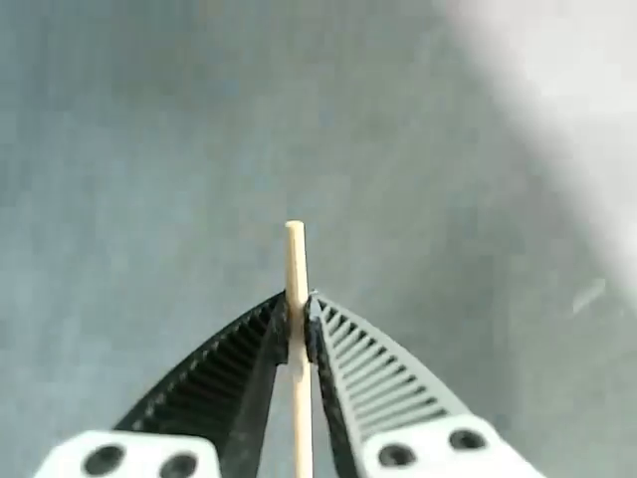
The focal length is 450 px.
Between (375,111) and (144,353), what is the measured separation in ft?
0.639

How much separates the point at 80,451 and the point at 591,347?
0.359m

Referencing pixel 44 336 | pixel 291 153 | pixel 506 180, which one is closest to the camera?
pixel 44 336

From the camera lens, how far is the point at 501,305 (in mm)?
307

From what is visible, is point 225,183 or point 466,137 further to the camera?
point 466,137

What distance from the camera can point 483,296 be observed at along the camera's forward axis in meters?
0.302

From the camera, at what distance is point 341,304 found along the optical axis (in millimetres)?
263

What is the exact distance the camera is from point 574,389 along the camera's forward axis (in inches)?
12.67

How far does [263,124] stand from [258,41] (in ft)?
0.162

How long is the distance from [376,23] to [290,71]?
2.88 inches

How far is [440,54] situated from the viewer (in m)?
0.311

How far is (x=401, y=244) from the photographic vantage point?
0.930 feet

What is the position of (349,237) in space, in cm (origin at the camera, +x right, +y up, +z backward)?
(2.0, 0.0, -27.0)

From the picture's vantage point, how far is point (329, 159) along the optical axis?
0.890 feet

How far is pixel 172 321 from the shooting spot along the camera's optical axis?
228 millimetres

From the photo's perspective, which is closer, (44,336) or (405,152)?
(44,336)

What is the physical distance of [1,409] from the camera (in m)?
0.196

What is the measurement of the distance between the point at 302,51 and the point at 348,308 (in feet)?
0.513

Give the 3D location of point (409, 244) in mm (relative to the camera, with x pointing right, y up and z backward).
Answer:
(59, -4, -286)

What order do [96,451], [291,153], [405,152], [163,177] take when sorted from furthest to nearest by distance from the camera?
[405,152]
[291,153]
[163,177]
[96,451]

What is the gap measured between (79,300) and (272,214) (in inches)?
4.13

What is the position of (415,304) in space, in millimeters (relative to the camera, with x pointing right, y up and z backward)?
(62, -42, -282)

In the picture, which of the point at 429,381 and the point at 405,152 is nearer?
the point at 429,381
